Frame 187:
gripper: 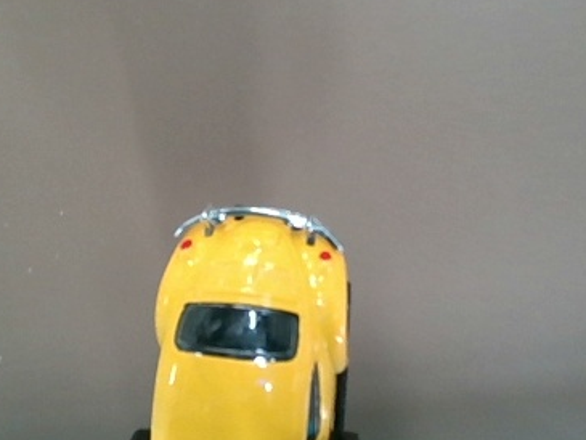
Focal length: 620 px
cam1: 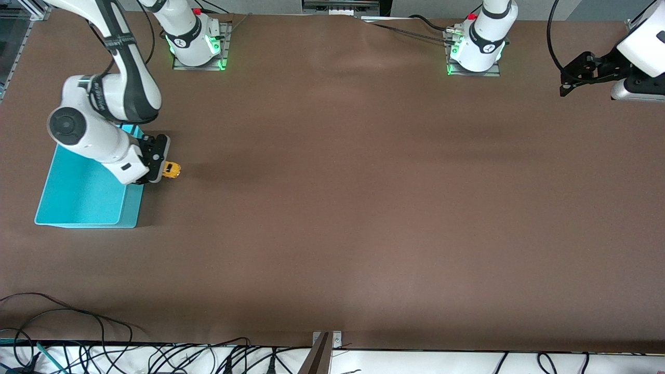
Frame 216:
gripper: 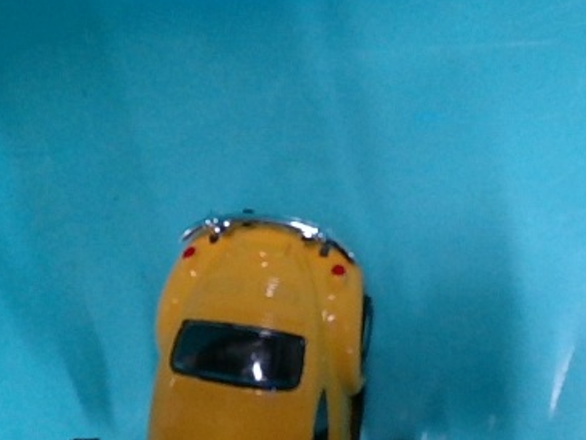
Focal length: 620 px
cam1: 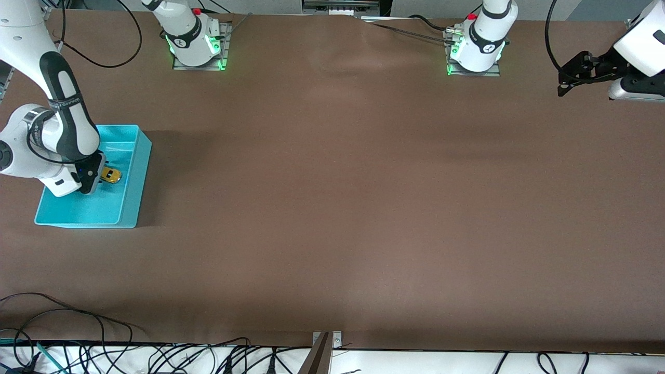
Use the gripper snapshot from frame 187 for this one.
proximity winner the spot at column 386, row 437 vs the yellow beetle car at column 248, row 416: The yellow beetle car at column 248, row 416.
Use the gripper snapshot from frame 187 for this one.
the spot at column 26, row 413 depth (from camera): 32 centimetres.
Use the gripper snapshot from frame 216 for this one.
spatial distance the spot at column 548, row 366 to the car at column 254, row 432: 7 centimetres.
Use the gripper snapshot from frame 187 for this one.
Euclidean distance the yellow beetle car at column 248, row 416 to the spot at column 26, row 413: 24 centimetres.
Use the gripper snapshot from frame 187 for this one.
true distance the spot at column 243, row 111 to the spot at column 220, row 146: 2 centimetres.
